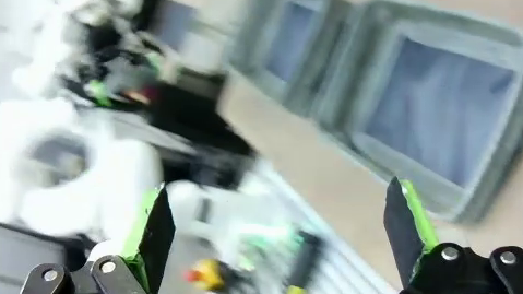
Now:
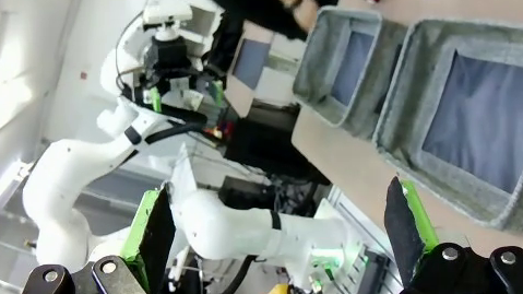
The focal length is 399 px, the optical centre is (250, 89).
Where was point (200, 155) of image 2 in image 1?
[123, 120]
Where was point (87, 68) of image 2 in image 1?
[7, 22]
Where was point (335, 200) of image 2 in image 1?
[263, 175]
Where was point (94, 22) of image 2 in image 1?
out of view
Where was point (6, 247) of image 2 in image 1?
out of view
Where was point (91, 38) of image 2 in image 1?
out of view
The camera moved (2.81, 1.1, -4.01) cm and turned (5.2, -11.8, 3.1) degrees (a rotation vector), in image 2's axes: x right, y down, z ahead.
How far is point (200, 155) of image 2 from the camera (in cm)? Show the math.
In image 1: (123, 120)
Lens distortion: too large to triangulate
Depth ~ 298.1 cm
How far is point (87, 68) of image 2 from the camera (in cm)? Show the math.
In image 1: (7, 22)
Lens distortion: too large to triangulate
Depth ~ 576.3 cm
